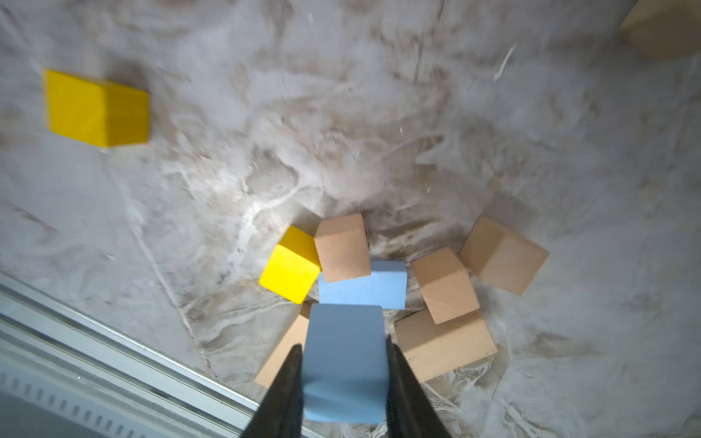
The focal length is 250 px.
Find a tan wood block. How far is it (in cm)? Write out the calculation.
Location: (449, 294)
Edge pixels: (421, 293), (468, 275)
Apparent size = √((468 − 421)² + (293 − 275)²) = 50 px
True size ≈ 2.9 cm
Depth = focal length × true size ÷ apparent size = 250 × 2.9 ÷ 50 = 14.5 cm
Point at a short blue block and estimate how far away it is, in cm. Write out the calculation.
Location: (344, 361)
Edge pixels: (302, 362), (388, 365)
Apparent size = √((388 − 302)² + (365 − 362)²) = 86 px
True size ≈ 2.8 cm
Depth = focal length × true size ÷ apparent size = 250 × 2.8 ÷ 86 = 8.1 cm
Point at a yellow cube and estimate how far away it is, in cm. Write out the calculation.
Location: (98, 111)
Edge pixels: (89, 143), (101, 80)
Apparent size = √((101 − 89)² + (143 − 80)²) = 64 px
True size ≈ 3.1 cm
Depth = focal length × true size ÷ apparent size = 250 × 3.1 ÷ 64 = 12.1 cm
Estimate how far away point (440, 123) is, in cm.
14.9
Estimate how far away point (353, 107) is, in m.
0.148
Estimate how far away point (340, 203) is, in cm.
16.6
